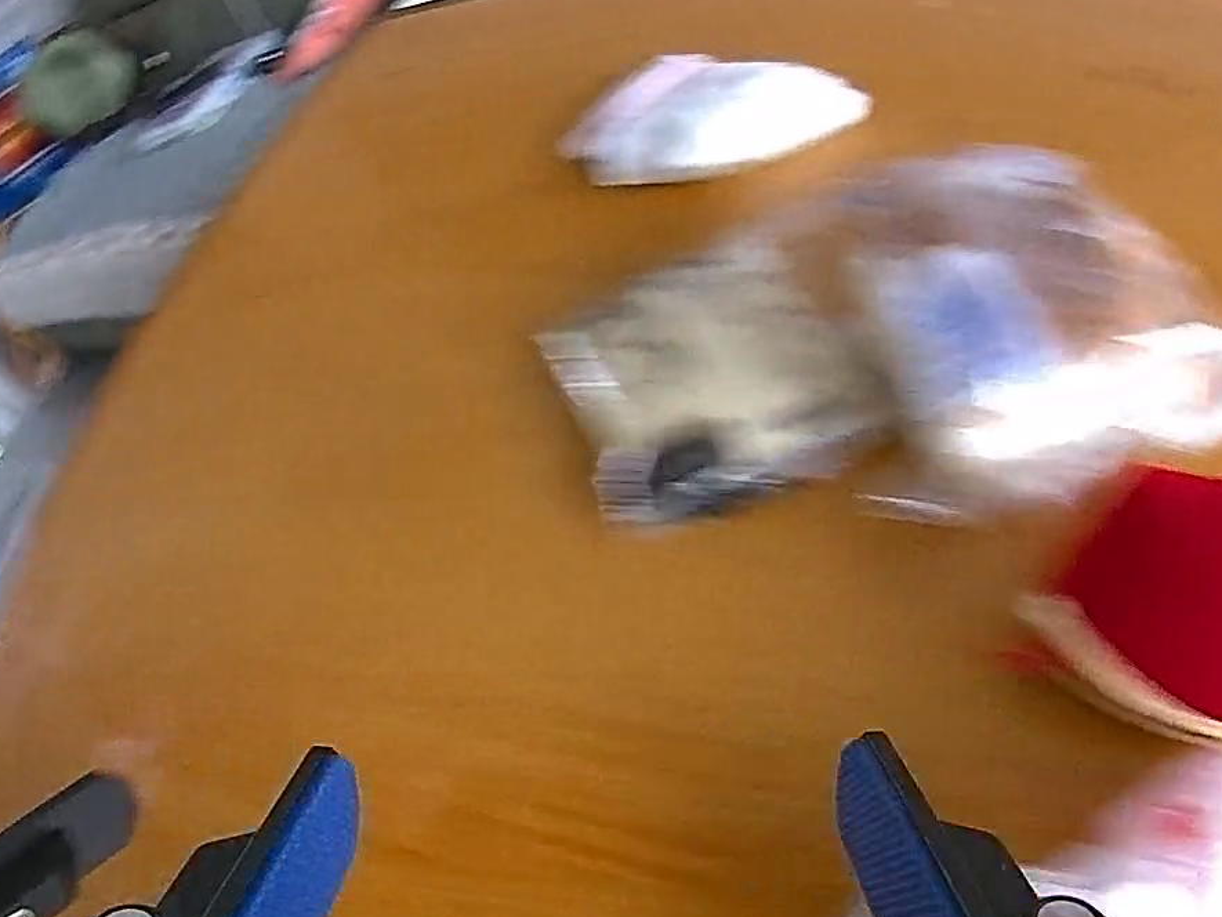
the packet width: 0.079 m
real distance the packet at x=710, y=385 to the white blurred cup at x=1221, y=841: 0.177 m
